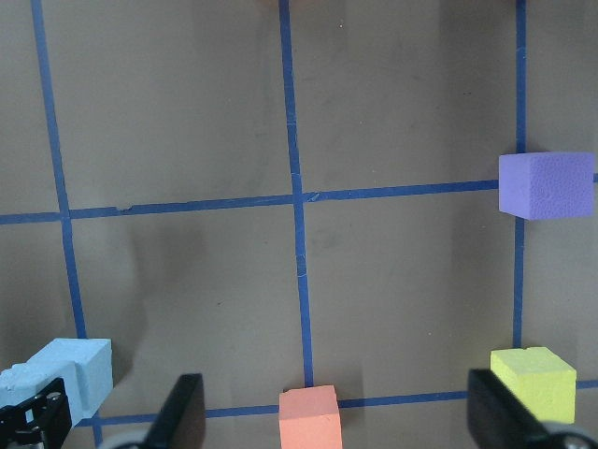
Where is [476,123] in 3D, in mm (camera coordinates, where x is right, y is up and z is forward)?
(183, 105, 452)

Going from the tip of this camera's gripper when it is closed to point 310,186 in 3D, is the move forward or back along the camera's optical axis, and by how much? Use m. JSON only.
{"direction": "forward", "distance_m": 0.298}

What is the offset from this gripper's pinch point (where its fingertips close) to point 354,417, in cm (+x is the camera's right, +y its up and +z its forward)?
(5.0, -16.6, 34.2)

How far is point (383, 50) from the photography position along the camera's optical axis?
43.8cm

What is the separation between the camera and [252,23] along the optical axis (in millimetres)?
430

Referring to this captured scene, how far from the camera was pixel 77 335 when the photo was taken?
47.8 cm

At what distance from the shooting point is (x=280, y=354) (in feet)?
1.601

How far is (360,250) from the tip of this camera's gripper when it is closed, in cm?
31.6

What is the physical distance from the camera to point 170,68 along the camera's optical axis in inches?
17.14

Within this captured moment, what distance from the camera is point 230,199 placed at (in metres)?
0.458

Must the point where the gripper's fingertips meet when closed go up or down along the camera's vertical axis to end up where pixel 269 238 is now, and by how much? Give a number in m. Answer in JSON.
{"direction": "up", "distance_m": 0.043}

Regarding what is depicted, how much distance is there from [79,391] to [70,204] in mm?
188

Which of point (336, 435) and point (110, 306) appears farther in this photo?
point (110, 306)

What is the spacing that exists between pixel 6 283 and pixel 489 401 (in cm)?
50.4

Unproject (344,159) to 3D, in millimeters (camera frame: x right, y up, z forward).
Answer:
(45, 68, 454)

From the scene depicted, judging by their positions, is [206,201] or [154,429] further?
[206,201]

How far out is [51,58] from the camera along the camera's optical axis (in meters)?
0.430

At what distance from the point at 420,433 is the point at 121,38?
0.539 meters

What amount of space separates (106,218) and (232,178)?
139mm

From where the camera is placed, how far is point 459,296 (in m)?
0.482

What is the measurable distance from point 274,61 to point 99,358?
1.163 ft

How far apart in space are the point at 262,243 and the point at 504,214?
0.262 m

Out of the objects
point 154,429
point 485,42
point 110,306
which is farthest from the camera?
point 110,306

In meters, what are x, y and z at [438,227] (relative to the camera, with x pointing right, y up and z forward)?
(0.148, -0.003, 0.469)

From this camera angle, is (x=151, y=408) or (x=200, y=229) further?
(x=151, y=408)

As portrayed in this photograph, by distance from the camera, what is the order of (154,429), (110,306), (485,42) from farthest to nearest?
(110,306) > (485,42) > (154,429)

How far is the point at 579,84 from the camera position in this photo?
44.7cm
